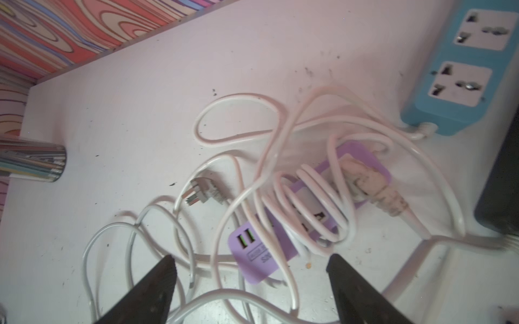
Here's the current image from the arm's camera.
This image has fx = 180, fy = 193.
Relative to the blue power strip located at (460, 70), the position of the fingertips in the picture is lower.
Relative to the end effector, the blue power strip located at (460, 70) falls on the right.
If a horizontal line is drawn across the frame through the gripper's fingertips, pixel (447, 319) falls below it.
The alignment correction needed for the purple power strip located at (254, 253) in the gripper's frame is 0.2 cm to the right and 6.4 cm down.
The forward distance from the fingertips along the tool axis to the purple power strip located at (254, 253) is 5.7 cm.
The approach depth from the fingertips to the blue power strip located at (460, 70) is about 12.2 cm.
